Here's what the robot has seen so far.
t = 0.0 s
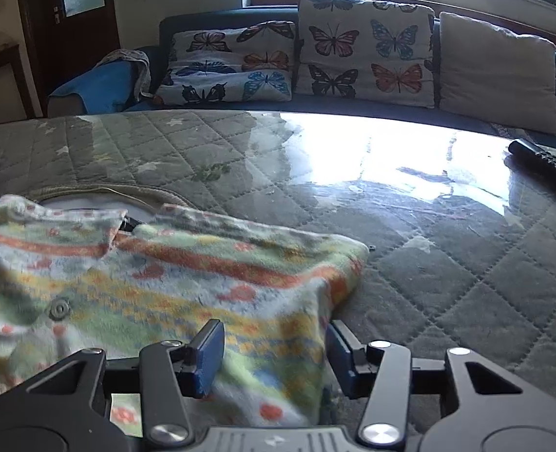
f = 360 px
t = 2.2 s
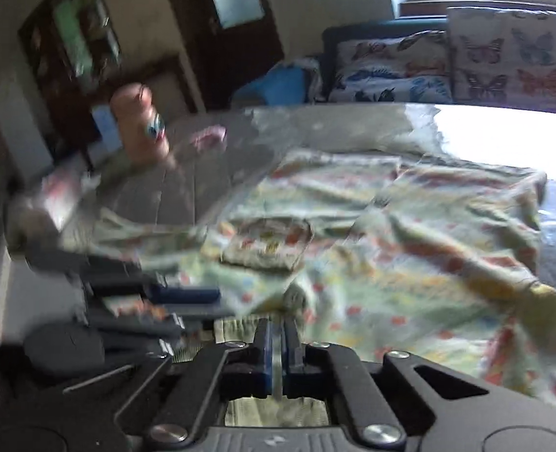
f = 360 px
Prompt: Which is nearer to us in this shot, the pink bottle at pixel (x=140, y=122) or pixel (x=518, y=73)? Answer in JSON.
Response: {"result": "pink bottle at pixel (x=140, y=122)"}

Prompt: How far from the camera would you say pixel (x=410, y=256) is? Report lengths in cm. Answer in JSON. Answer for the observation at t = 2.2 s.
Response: {"result_cm": 28.7}

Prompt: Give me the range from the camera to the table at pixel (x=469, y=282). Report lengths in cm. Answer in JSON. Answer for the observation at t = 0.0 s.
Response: {"result_cm": 20.3}

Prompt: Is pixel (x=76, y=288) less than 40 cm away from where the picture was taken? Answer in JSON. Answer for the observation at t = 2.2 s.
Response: {"result": true}

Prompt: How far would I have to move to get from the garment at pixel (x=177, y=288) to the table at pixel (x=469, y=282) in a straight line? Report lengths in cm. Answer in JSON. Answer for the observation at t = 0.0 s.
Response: {"result_cm": 18.0}

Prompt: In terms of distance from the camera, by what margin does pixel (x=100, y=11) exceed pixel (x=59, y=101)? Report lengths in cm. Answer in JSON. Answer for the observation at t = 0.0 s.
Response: {"result_cm": 69.7}

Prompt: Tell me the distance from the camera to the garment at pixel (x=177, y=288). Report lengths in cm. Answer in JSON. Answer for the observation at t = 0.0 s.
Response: {"result_cm": 20.8}

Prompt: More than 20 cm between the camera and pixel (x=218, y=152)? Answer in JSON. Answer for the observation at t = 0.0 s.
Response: {"result": true}

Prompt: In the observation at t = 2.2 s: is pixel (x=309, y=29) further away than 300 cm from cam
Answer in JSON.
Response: {"result": false}

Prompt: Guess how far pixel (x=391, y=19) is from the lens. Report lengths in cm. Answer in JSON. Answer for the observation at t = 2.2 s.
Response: {"result_cm": 171.7}

